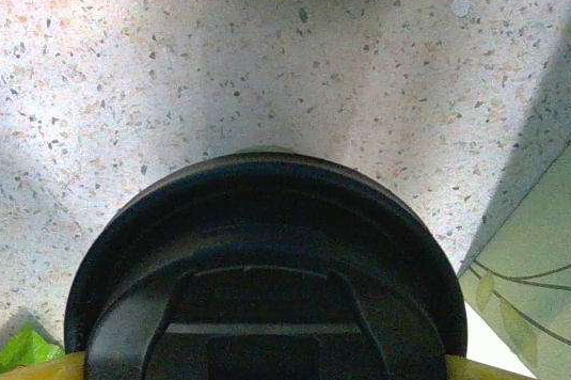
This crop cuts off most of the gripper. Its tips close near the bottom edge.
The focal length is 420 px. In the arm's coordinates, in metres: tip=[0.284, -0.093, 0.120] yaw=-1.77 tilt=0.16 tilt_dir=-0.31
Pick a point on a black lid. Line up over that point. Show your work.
Black lid: pixel (266, 310)
Where the gripper would land: (263, 377)
Offset right in the picture ~ 0.001 m
Offset up in the picture ~ 0.023 m
Picture right, in the arm's axes = (cos(yaw), sin(yaw)) = (cos(-1.77), sin(-1.77)) = (-0.198, -0.980)
Picture up, in the arm's axes = (-sin(yaw), cos(yaw)) = (0.980, -0.198)
Move = offset right * picture right + offset up * picture up = 0.001 * (-0.198, -0.980) + 0.023 * (0.980, -0.198) = (0.022, -0.006) m
Goal = tip + move = (0.284, -0.093) + (0.022, -0.006) = (0.306, -0.099) m
Distance to move = sqrt(0.022**2 + (-0.006)**2) = 0.023 m
Lined up before moving (within 0.02 m)? 0.023 >= 0.02, so no
